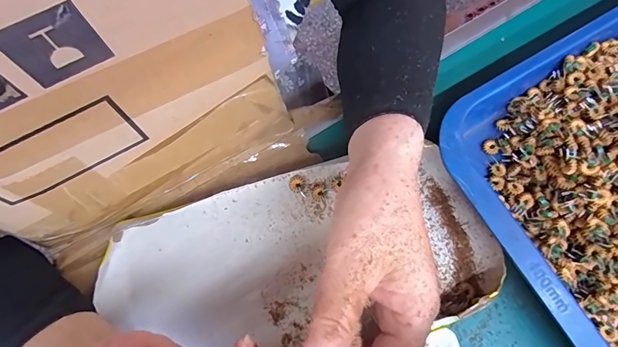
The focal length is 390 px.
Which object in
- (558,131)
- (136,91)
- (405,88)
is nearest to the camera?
(136,91)

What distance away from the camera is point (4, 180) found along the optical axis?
228 mm

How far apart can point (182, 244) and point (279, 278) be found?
8.1 centimetres

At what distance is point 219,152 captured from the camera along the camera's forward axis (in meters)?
0.31

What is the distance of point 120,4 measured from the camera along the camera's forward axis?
0.18m

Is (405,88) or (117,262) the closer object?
(405,88)

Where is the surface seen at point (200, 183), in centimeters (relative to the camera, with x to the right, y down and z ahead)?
(-9.0, 0.8, 32.3)

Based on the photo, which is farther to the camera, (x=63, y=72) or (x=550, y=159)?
(x=550, y=159)

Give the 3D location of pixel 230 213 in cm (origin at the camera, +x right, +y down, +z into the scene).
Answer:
(-6.3, 3.2, 31.8)

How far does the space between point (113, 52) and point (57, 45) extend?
24mm

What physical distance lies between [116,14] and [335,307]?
17.6 cm

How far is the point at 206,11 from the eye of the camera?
20.4cm

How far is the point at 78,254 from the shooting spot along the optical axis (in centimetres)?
31.3

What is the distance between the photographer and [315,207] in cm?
32.0

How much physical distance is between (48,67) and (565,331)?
1.147 feet

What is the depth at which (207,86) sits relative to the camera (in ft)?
0.81

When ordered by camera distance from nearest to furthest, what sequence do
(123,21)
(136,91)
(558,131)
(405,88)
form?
(123,21) < (136,91) < (405,88) < (558,131)

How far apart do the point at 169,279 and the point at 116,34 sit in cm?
18.8

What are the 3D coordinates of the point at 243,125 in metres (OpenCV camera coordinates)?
(-0.050, -0.037, 0.300)

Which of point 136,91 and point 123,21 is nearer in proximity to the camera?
point 123,21

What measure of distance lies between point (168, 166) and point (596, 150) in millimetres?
312

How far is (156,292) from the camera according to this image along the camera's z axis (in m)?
0.30

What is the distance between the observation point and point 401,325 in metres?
0.20
